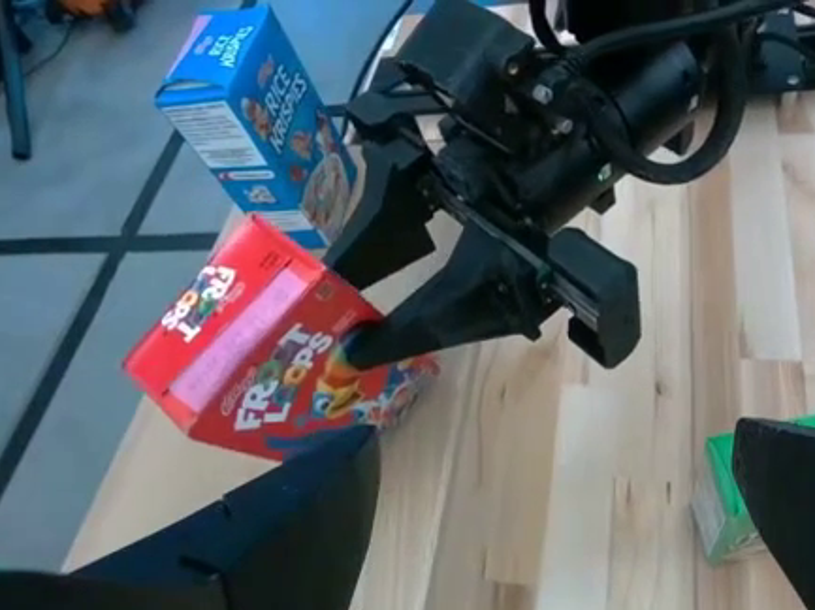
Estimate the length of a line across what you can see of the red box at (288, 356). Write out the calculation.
Real size: about 7.5 cm
Edges: (213, 443), (348, 287)
Size in the image = sqrt((348 - 213)^2 + (443 - 287)^2) = 206 px
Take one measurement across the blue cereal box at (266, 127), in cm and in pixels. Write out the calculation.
Real size: about 7.7 cm
Edges: (212, 169), (315, 90)
Size in the image = sqrt((315 - 212)^2 + (169 - 90)^2) = 130 px
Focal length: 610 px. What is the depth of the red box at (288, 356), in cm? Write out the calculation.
Distance = focal length * real size / size in the image = 610 * 7.5 / 206 = 22.2 cm
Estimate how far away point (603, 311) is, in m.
0.222
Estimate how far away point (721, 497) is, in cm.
29.9
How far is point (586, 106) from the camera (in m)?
0.252
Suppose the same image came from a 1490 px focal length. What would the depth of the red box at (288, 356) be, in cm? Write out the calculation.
Distance = focal length * real size / size in the image = 1490 * 7.5 / 206 = 54.2 cm
